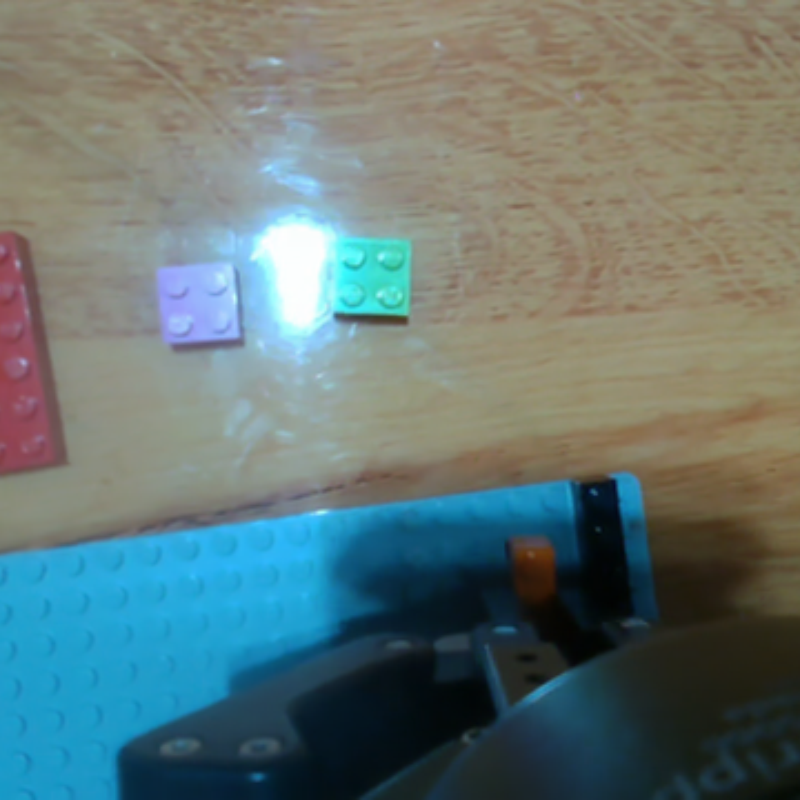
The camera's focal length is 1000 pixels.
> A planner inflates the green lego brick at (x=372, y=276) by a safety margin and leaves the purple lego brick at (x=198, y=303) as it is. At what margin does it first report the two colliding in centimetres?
2.0
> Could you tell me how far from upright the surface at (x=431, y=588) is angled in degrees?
87
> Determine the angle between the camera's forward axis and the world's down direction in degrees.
4
